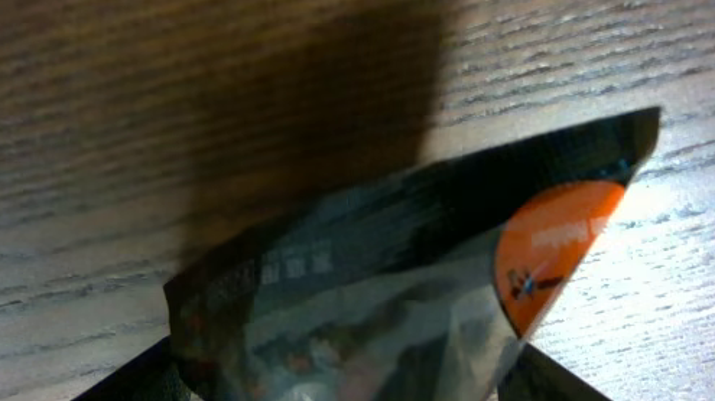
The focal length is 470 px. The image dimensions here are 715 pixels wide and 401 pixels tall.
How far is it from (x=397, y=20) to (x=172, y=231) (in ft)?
0.18

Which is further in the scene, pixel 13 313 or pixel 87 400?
pixel 13 313

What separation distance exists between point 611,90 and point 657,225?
31 mm

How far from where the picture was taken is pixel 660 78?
0.08 meters

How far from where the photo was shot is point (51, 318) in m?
0.09

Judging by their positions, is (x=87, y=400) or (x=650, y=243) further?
(x=650, y=243)

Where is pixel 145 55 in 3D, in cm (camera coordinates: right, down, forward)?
(-3.3, -2.3, 7.2)

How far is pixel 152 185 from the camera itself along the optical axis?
81mm

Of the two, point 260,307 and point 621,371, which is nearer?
point 260,307

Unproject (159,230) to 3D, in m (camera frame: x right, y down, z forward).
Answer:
(-0.036, 0.005, 0.085)

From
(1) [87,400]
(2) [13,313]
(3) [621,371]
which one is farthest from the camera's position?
(3) [621,371]

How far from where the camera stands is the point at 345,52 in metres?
0.07

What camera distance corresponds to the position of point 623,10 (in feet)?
0.25

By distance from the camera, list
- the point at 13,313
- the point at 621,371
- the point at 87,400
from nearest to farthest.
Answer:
the point at 87,400 < the point at 13,313 < the point at 621,371

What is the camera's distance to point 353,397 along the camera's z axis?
3.08 inches

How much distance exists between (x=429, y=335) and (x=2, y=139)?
0.08 m

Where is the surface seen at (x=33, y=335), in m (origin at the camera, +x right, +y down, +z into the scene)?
(-0.065, 0.027, 0.091)

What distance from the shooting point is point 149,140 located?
0.08 meters

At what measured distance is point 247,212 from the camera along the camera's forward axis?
8.4 cm

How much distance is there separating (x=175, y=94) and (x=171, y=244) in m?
0.03

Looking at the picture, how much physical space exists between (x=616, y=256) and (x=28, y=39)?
11.2cm

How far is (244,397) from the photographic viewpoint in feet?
0.27

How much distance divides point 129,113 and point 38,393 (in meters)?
0.07
